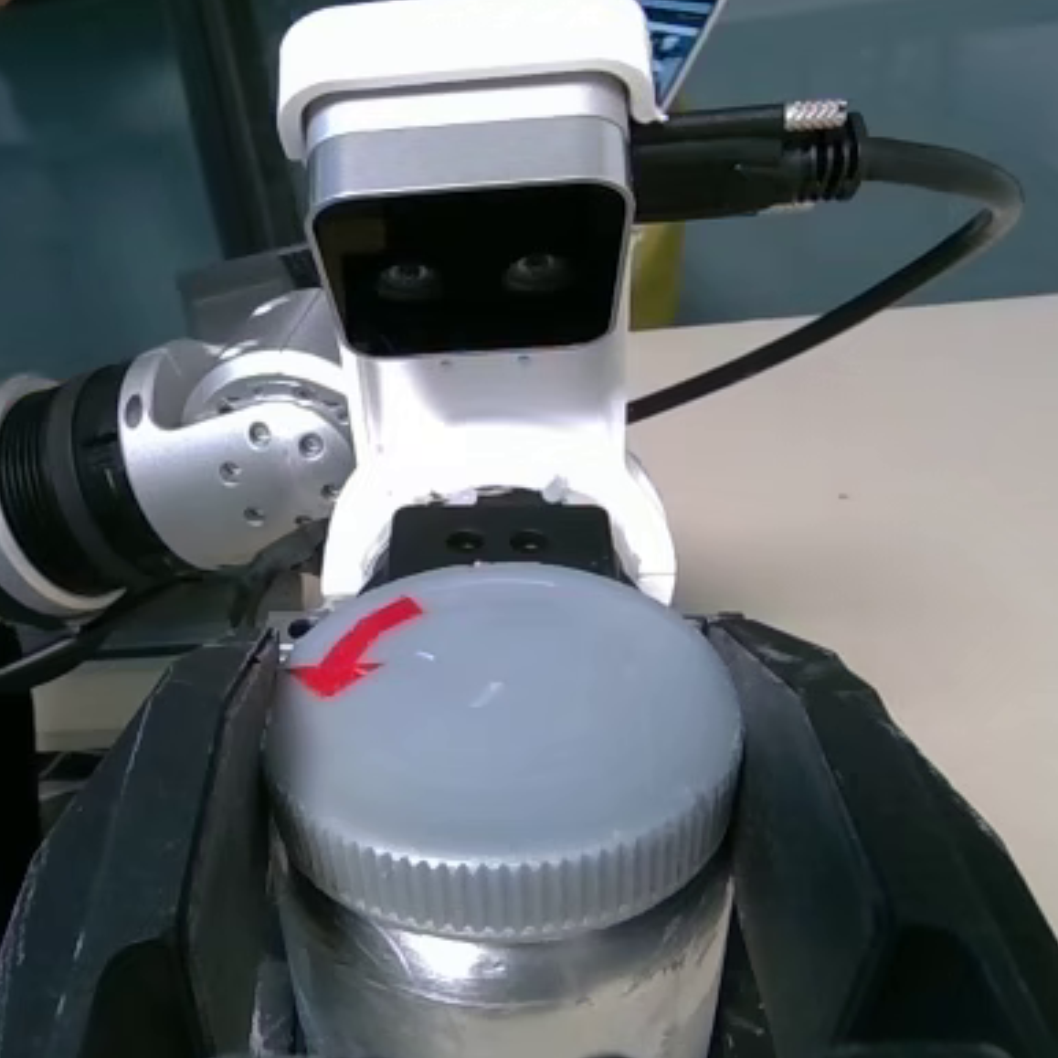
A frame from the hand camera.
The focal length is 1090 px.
Could you tell me whether the cap would fit into a gap 2.2 cm wide?
a: No b: Yes
a

Please tell me the depth of the cap as seen from the camera.
a: 18.1 cm b: 11.5 cm c: 7.3 cm d: 28.6 cm
b

